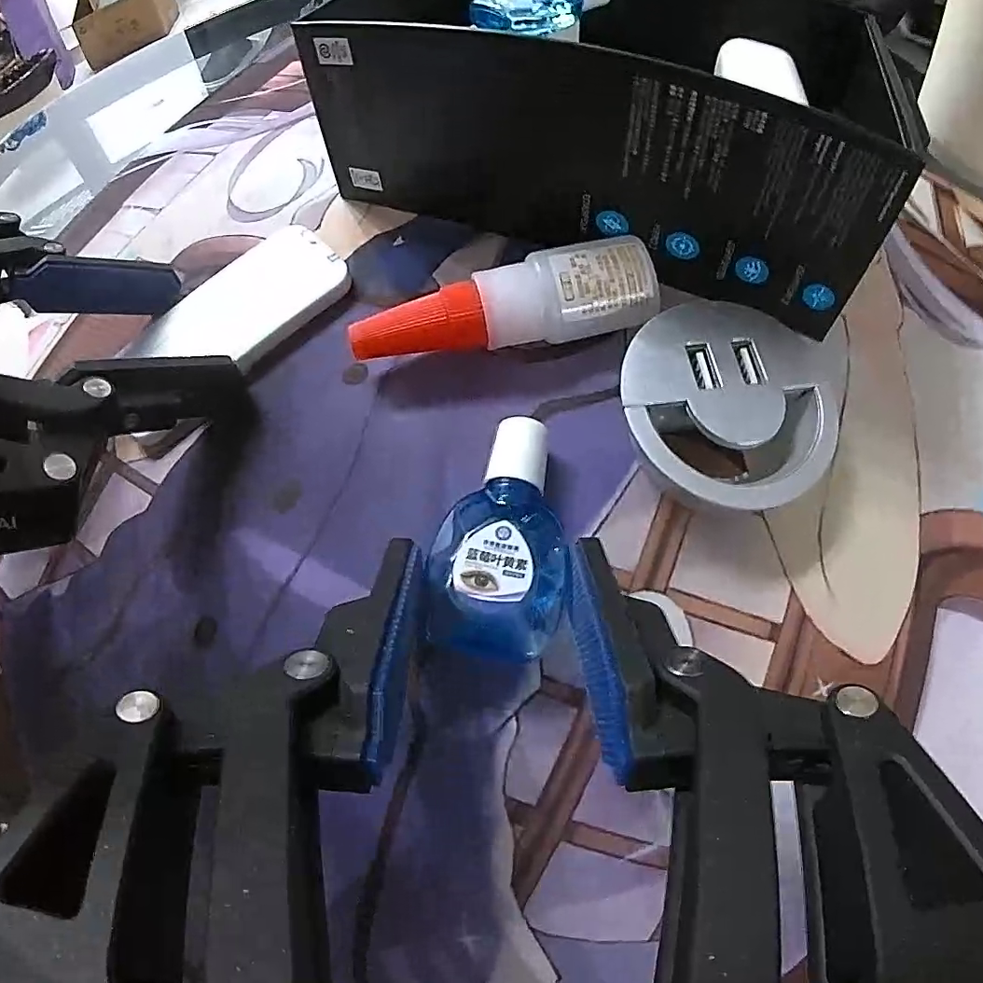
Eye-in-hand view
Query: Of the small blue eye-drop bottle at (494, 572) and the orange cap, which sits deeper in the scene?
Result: orange cap
